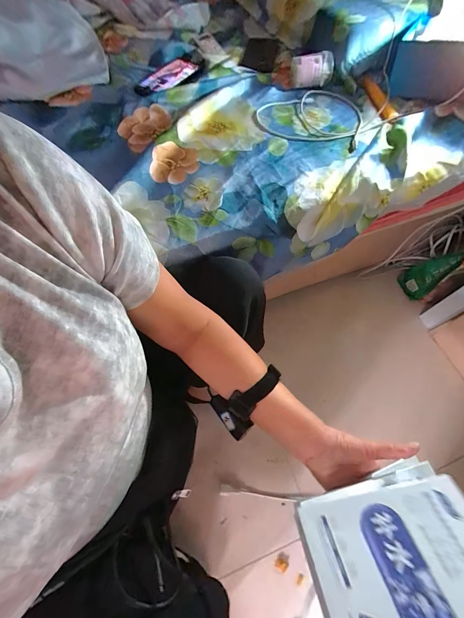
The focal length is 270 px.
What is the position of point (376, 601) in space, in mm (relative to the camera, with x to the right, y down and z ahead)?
(121, 246, 228)

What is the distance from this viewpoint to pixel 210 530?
64.3cm

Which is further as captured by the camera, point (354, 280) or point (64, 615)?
point (354, 280)

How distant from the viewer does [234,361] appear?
37.2 cm

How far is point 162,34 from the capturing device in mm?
694

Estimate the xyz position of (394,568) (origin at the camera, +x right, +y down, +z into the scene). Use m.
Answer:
(0.146, 0.233, 0.244)

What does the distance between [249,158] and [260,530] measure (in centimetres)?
81.5

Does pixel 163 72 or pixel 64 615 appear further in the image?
pixel 163 72

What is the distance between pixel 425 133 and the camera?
1.701 feet

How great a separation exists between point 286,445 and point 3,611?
11.16 inches

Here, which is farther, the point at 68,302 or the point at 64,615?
the point at 64,615

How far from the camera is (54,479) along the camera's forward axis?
0.187 m

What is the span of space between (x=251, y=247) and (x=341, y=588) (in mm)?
430

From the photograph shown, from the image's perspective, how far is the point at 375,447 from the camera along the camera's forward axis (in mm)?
326

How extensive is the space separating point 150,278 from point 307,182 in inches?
14.06

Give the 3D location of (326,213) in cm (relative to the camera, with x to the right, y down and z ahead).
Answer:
(16.4, -16.6, 46.8)

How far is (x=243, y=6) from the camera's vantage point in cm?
77.1

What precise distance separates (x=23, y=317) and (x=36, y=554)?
0.149 m

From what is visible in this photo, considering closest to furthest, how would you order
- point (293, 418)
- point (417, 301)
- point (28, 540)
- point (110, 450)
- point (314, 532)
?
point (28, 540)
point (110, 450)
point (314, 532)
point (293, 418)
point (417, 301)

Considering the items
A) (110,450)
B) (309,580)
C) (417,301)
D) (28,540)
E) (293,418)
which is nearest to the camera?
(28,540)

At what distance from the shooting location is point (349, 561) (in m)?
0.248

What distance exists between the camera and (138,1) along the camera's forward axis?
2.384ft

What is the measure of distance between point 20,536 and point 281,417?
0.272 m
